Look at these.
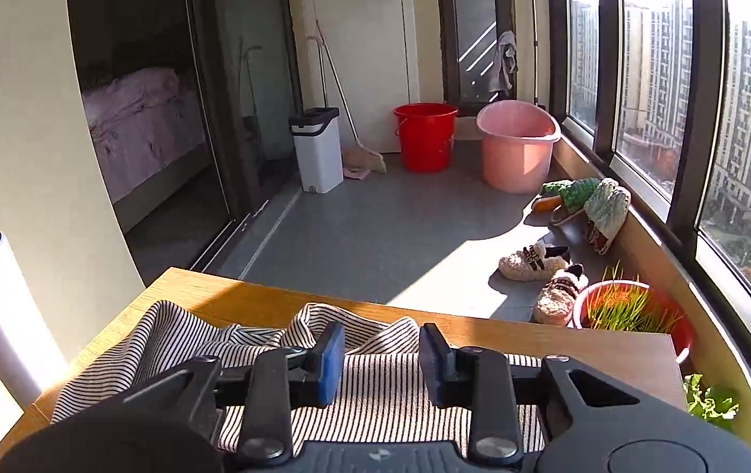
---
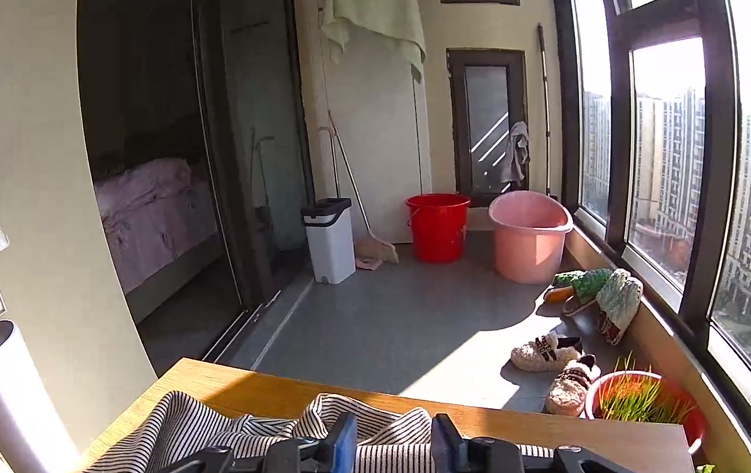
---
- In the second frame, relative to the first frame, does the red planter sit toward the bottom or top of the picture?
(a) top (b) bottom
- (b)
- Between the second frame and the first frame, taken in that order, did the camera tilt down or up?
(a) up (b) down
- (b)
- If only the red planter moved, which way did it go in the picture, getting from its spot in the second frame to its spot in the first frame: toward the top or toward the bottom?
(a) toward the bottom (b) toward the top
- (b)
